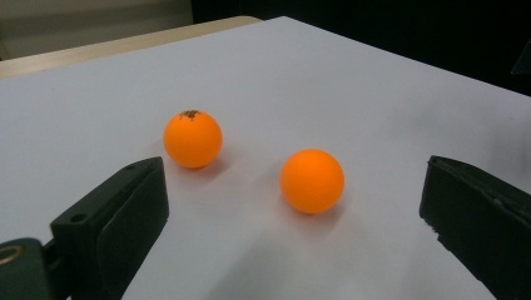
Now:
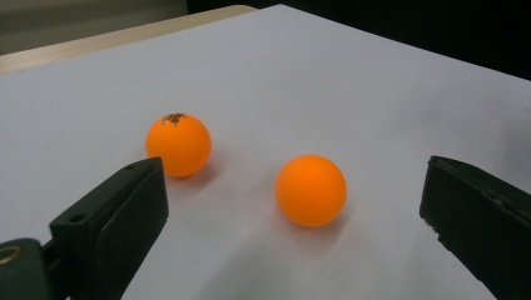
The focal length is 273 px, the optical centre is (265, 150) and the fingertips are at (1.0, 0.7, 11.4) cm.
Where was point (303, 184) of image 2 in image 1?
[305, 173]
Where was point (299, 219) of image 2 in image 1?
[301, 207]
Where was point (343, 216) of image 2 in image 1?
[341, 205]
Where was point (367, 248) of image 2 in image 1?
[363, 234]
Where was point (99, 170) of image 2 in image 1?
[119, 161]
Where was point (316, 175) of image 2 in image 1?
[317, 167]
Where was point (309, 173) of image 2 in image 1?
[311, 165]
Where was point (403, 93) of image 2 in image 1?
[399, 100]
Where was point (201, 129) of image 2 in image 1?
[213, 124]
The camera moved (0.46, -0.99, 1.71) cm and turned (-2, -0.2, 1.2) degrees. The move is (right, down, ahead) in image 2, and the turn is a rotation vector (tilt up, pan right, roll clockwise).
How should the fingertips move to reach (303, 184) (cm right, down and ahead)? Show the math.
Match in image 1: (305, 173)
Lens distortion: small
Without the rotation = (305, 173) rotated by (2, 0.2, -1.2) degrees = (306, 163)
Shift in y = 163 - 184 = -21 px
Pixels from centre = 163 - 150 = 13 px
Depth = (focal length · move down - pixels from centre · move ahead) / shift = (273 · (-0.99) - 13 · 1.71) / (-21) = (-270.27 - 22.23) / (-21) = -292.5 / (-21) = 13.9 cm
Right of the camera = (x - centre x) · depth / focal length = (303 - 265) · 13.9 / 273 = 1.9 cm
Down from the camera = (y - centre y) · depth / focal length = (184 - 150) · 13.9 / 273 = 1.7 cm
From the fingertips = (right, down, depth) - fingertips = (1.9, 1.7, 13.9) - (1.0, 0.7, 11.4) = (0.9, 1.0, 2.5) cm
Between the fingers? no
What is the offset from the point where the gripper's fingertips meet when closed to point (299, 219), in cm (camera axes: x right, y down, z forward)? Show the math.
Match in image 1: (301, 207)
Lens distortion: small
Without the rotation = (301, 207) rotated by (2, 0.2, -1.2) degrees = (303, 196)
Shift in y = 196 - 219 = -23 px
Pixels from centre = 196 - 150 = 46 px
Depth = (focal length · move down - pixels from centre · move ahead) / shift = (273 · (-0.99) - 46 · 1.71) / (-23) = (-270.27 - 78.66) / (-23) = -348.93 / (-23) = 15.2 cm
Right of the camera = (x - centre x) · depth / focal length = (299 - 265) · 15.2 / 273 = 1.9 cm
Down from the camera = (y - centre y) · depth / focal length = (219 - 150) · 15.2 / 273 = 3.8 cm
From the fingertips = (right, down, depth) - fingertips = (1.9, 3.8, 15.2) - (1.0, 0.7, 11.4) = (0.9, 3.1, 3.8) cm
Between the fingers? no
